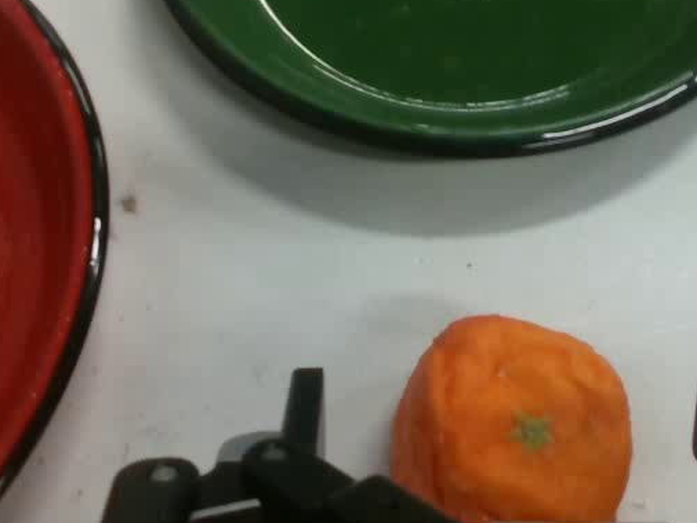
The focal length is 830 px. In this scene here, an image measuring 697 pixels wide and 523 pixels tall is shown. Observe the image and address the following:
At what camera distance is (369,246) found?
26.1 cm

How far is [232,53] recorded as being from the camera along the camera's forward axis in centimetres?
25.1

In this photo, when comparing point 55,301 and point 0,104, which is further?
point 0,104

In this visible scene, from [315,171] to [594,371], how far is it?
0.377ft

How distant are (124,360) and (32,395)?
4.0cm

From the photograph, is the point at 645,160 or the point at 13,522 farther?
the point at 645,160

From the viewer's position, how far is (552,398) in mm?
193

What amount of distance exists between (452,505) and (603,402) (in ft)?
0.140

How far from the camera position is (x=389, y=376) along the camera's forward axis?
24.6 cm

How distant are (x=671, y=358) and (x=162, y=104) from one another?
18.1cm

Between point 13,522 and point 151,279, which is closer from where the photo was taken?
point 13,522

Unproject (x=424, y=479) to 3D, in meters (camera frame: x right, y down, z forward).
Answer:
(0.018, 0.051, 0.197)

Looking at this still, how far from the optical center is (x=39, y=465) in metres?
0.243

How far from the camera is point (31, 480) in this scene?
0.241 m

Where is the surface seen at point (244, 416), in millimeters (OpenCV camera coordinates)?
(-30, 45, 244)

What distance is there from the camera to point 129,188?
272 mm

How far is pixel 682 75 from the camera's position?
0.243m

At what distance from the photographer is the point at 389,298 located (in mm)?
254

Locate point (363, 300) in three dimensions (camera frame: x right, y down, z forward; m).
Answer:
(0.005, 0.012, 0.255)

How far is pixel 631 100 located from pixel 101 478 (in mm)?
187

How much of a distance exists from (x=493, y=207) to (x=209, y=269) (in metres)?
0.091
